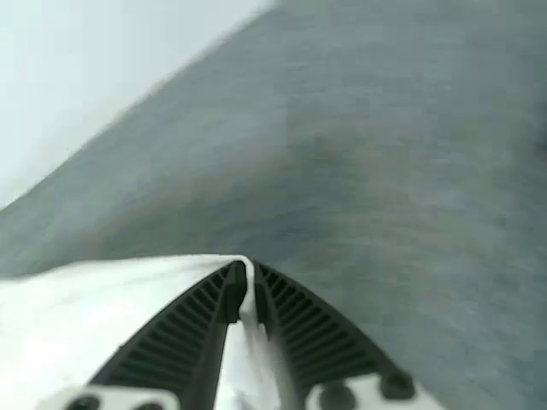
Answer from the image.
[request] Tell me the distance from the viewpoint to pixel [308, 393]. Tell me briefly.
[reply] 7.7 cm from the camera.
[request] How much distance separates the camera from pixel [350, 164]? Tell me briefly.
[reply] Looks like 36.5 cm.
[request] How far does pixel [336, 162] lie from the point of view of this shot? Answer in a sentence.
[reply] It's about 36.8 cm away.
[request] Pixel [13, 201] is less than 70 cm from camera, true? Write 1 for yes and 0 for no.
[reply] 1
[request] How far off is pixel [97, 252] from whoever took this picture? Tell me briefly.
[reply] Roughly 39.4 cm.
